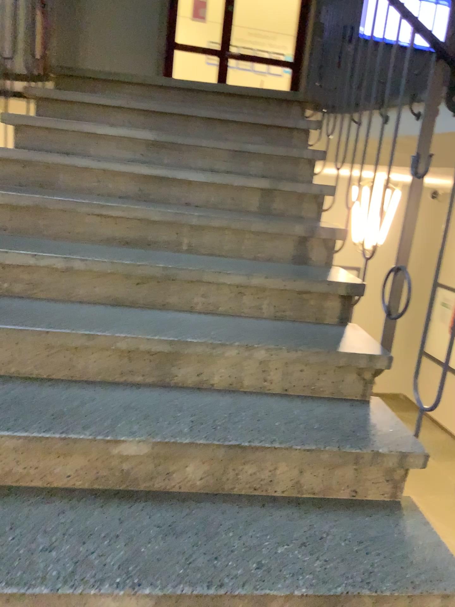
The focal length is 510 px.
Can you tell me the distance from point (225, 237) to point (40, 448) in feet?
3.65

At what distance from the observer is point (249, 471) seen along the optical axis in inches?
52.7

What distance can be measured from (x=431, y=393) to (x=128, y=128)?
6.56ft

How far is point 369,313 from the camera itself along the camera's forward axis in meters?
1.79

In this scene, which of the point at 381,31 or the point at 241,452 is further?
the point at 381,31

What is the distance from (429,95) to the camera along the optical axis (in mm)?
1505

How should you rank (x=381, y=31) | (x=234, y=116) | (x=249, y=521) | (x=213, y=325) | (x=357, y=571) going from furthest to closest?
(x=234, y=116), (x=381, y=31), (x=213, y=325), (x=249, y=521), (x=357, y=571)

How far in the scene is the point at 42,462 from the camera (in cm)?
128

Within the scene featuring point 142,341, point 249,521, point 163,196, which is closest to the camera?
point 249,521

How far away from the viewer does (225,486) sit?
1345 millimetres

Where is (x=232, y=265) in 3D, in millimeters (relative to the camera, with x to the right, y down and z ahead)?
(22, -120, 1944)

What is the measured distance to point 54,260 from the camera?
5.72ft

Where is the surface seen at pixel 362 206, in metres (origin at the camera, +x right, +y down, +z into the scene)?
(0.53, -0.35, 1.96)

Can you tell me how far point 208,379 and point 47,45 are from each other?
7.79 ft

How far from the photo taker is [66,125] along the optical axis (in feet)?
8.54

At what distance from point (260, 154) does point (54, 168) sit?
1.01 m

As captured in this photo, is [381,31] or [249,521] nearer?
[249,521]

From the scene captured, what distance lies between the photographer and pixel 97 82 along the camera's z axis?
3.17 meters

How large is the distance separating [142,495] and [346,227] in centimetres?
141

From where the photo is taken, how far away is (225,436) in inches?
51.5

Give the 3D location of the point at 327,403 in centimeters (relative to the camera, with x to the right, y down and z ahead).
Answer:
(31, 33, 158)

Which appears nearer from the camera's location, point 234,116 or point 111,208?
point 111,208

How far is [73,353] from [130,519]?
53cm
